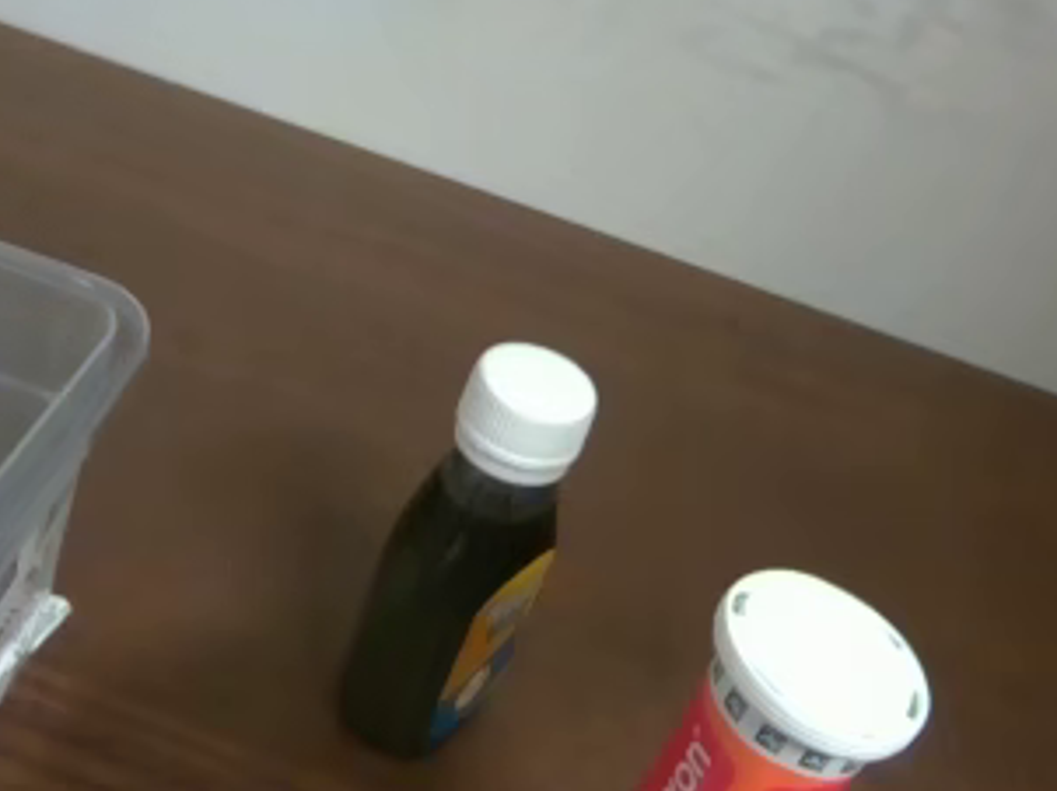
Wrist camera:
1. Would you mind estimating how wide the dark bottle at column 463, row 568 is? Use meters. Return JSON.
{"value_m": 0.038}
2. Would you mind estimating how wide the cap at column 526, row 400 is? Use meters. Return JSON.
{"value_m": 0.029}
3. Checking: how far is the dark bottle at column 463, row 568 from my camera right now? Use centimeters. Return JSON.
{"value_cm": 26.9}
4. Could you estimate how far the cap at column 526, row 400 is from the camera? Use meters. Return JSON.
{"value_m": 0.257}
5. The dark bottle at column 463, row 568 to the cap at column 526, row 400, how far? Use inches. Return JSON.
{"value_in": 1.8}
